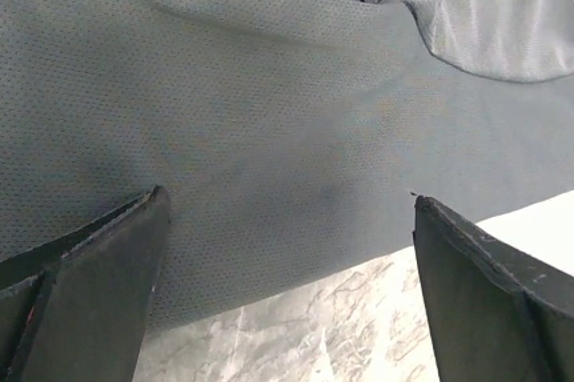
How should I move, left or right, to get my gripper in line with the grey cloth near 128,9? Left
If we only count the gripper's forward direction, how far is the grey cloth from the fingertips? 3.5 centimetres
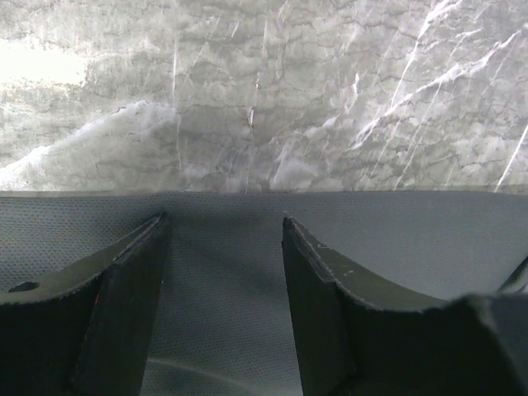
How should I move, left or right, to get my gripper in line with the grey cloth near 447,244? Right
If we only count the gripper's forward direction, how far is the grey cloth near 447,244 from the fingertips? 2.8 centimetres
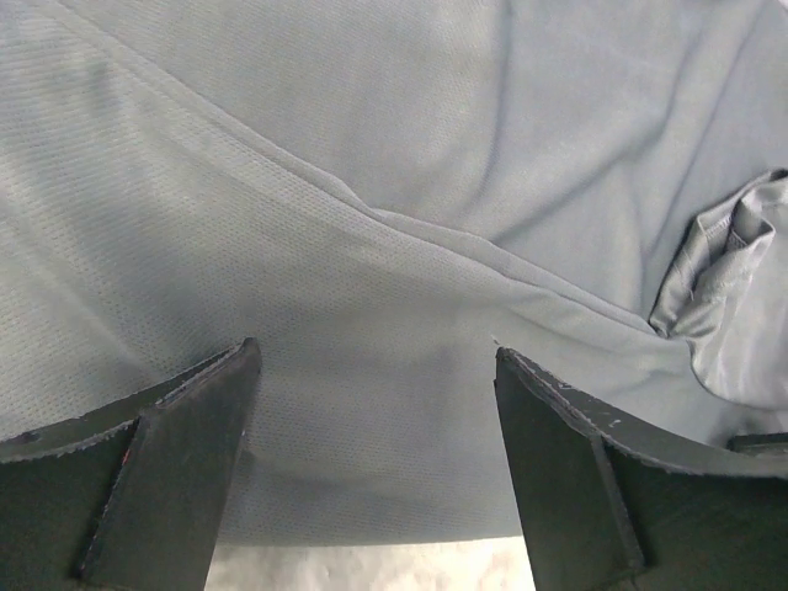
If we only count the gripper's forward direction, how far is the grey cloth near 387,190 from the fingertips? 5.6 centimetres
